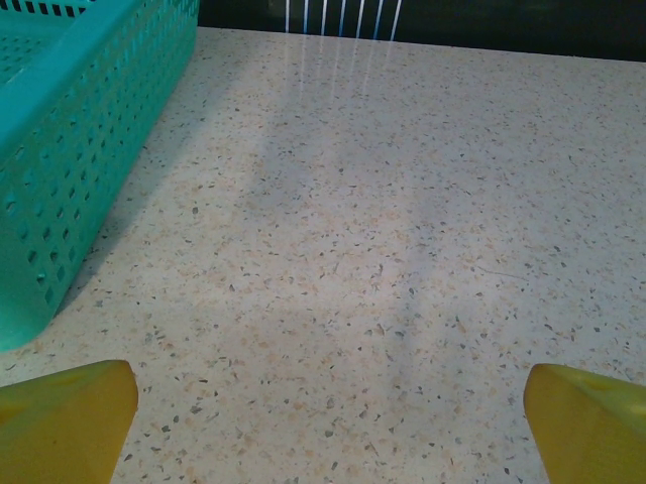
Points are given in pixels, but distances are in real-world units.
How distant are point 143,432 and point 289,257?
0.101 m

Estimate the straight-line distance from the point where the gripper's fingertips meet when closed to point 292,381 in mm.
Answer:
77

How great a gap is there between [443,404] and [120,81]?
0.207 meters

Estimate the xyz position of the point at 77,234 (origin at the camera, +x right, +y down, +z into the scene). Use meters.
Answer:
(-0.110, -0.003, 0.174)

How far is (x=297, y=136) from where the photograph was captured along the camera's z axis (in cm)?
27.6

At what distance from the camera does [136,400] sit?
96mm

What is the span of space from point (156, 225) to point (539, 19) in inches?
16.93

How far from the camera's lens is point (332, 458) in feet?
0.484

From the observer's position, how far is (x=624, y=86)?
0.380 m

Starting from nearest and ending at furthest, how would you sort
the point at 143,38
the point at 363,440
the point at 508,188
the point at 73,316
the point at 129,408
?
the point at 129,408
the point at 363,440
the point at 73,316
the point at 143,38
the point at 508,188

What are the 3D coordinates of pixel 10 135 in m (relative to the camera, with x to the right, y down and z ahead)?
(-0.082, -0.028, 0.102)

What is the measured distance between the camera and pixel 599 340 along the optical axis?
0.630 feet

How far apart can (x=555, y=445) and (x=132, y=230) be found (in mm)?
203

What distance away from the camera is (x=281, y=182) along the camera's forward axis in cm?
24.4

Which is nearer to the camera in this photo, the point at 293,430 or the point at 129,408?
the point at 129,408

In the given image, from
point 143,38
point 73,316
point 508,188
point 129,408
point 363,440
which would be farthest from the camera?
point 508,188

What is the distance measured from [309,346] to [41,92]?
0.134 meters

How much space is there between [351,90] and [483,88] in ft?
0.405

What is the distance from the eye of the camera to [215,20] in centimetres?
38.9

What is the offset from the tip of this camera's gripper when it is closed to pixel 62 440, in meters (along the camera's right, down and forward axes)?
(-0.048, 0.002, -0.023)

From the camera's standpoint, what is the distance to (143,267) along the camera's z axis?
0.194 metres

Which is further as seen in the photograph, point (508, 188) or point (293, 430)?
point (508, 188)

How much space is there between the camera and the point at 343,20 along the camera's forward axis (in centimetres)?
39.4

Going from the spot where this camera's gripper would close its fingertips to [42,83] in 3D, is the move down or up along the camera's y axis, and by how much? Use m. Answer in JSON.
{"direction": "up", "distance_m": 0.082}

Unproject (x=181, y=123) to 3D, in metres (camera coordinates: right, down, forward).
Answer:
(-0.099, -0.082, 0.273)

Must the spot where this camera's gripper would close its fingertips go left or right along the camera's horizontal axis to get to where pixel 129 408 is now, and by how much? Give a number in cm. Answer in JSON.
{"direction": "left", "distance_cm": 4.7}

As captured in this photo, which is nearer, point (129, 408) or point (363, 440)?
point (129, 408)
